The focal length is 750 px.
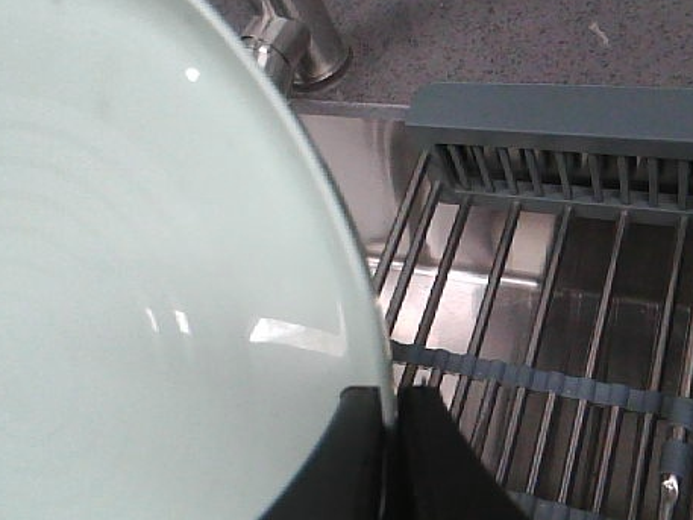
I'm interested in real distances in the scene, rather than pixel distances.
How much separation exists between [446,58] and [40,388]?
0.391 meters

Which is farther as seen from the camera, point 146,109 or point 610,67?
point 610,67

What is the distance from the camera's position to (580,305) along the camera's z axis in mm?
435

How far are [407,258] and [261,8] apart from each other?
0.599 feet

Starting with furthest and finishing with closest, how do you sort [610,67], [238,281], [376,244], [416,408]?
[376,244], [610,67], [238,281], [416,408]

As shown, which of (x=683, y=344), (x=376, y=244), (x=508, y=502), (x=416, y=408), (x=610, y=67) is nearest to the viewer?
(x=508, y=502)

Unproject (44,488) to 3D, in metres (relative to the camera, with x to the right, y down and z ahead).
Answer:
(-0.065, 0.050, 0.170)

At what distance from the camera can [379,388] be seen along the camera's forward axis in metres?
0.115

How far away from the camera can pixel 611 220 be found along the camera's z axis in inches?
18.25

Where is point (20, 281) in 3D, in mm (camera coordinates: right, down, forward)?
(-69, 4, 166)

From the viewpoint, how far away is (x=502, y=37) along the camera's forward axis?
48.9 centimetres

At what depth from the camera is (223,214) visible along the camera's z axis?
0.483 ft

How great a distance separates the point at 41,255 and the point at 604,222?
377 millimetres

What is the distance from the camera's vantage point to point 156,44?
0.145 meters

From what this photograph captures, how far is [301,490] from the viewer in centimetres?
8.5

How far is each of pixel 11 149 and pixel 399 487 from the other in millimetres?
110

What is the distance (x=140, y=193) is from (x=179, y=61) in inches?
1.08

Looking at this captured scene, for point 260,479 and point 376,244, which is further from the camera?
point 376,244

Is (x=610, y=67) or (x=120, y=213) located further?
(x=610, y=67)

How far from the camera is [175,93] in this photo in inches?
5.73

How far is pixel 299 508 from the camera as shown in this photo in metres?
0.081

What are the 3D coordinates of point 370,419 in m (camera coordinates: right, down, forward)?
(0.003, 0.022, 0.102)

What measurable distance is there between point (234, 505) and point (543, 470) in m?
0.287
